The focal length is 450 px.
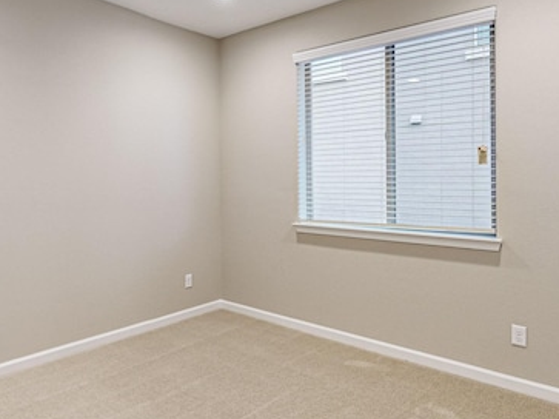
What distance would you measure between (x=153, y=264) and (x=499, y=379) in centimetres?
270

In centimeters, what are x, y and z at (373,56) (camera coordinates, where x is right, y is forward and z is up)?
(70, 320, 114)

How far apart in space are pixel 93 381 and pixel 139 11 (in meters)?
2.73

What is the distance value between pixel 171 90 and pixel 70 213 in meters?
1.33

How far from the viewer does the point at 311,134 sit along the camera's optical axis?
12.2ft

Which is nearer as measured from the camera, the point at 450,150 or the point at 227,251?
the point at 450,150

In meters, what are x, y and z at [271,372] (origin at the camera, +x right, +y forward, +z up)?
(-0.04, 2.99, -1.05)

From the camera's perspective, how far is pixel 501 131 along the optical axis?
8.42 feet

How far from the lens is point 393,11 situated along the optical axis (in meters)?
2.99

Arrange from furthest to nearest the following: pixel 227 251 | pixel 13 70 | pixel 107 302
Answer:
pixel 227 251
pixel 107 302
pixel 13 70

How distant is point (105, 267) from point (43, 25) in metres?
1.79

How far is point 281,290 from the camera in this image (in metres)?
3.89

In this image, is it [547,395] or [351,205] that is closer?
[547,395]

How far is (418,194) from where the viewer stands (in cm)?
305

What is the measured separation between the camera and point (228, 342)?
11.5 feet

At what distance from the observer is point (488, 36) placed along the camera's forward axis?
2600 millimetres

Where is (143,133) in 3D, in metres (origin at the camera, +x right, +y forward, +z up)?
(-1.11, 3.70, 0.64)

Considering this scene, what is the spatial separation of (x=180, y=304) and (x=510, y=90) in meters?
3.12

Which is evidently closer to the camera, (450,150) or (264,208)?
(450,150)

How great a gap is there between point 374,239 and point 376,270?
0.22 meters

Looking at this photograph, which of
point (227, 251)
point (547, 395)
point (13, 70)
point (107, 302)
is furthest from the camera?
point (227, 251)

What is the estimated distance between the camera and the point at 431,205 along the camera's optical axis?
298cm

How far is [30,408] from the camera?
8.56ft
